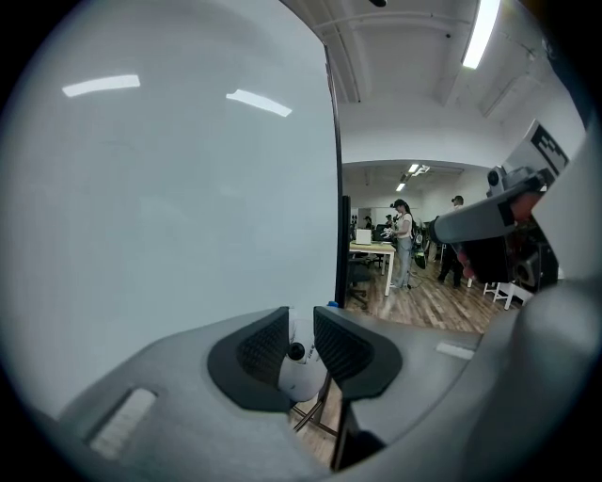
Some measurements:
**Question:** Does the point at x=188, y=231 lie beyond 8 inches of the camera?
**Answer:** Nope

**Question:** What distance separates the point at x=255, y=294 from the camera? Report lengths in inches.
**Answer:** 6 inches

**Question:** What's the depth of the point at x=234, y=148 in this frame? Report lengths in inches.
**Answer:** 5 inches

